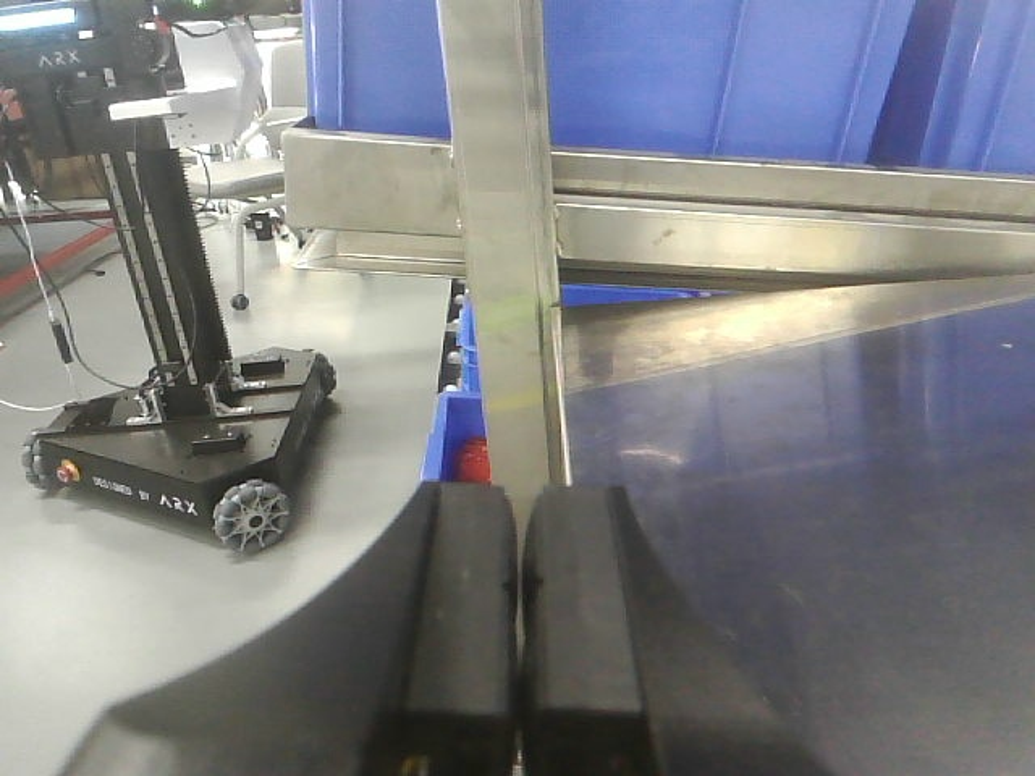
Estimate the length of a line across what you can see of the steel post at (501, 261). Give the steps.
Physical size ≈ 6.3 cm
Edges: (467, 264), (557, 258)
Apparent size = √((557 - 467)² + (264 - 258)²) = 90 px
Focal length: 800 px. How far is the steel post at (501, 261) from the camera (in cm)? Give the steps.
Distance = focal length × physical size / apparent size = 800 × 6.3 / 90 = 56.0 cm
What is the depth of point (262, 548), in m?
1.573
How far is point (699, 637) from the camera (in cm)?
8.0
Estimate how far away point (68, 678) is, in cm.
130.7
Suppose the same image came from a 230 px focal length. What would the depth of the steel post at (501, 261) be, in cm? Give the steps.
Distance = focal length × physical size / apparent size = 230 × 6.3 / 90 = 16.1 cm
